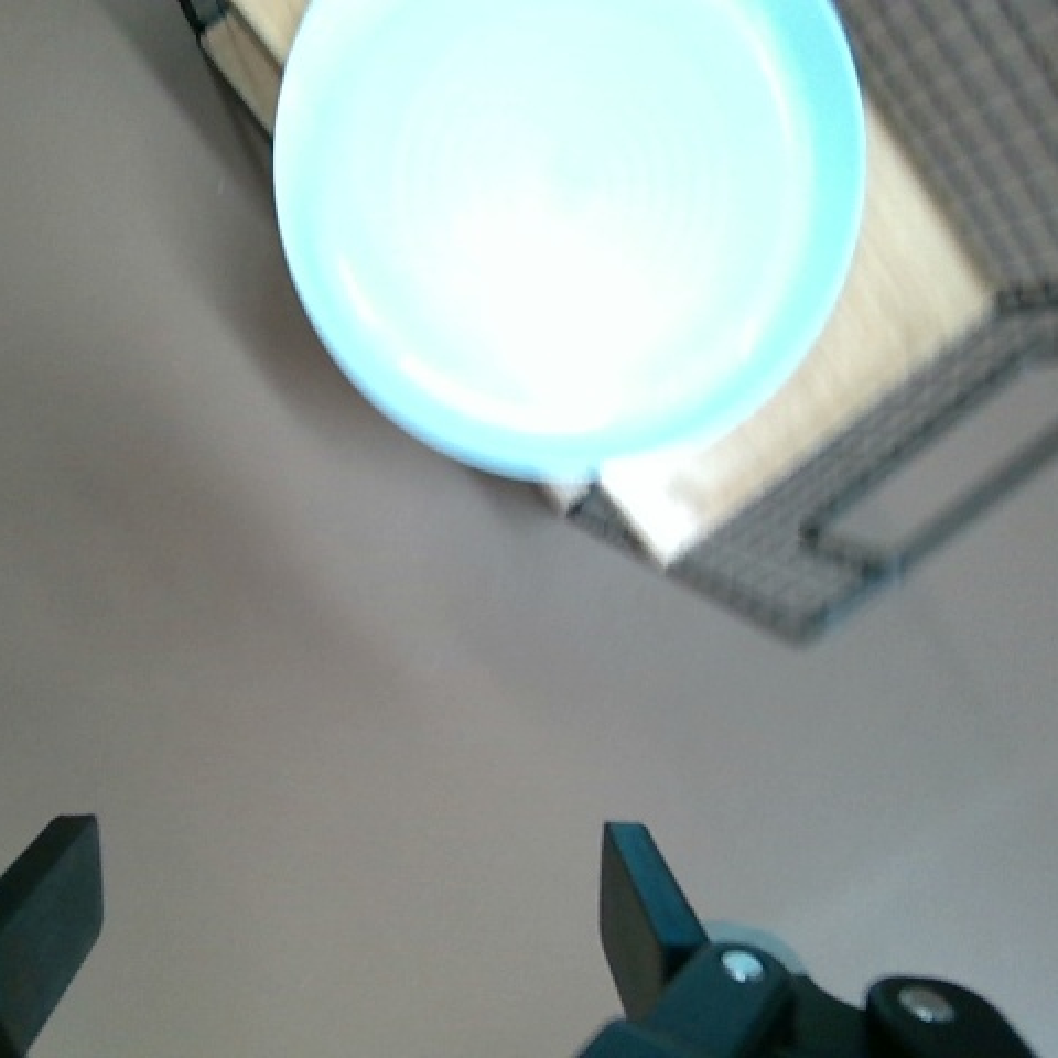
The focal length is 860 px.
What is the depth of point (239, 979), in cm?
49.0
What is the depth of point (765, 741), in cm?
49.2
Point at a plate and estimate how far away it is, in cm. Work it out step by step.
Location: (569, 221)
Edges: (283, 240), (854, 240)
Span in the image = 854 − 283 = 571 px
True span ≈ 18.0 cm
Distance from the camera = focal length × true span ÷ span in the image = 860 × 18.0 ÷ 571 = 27.1 cm
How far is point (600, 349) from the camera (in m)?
0.283
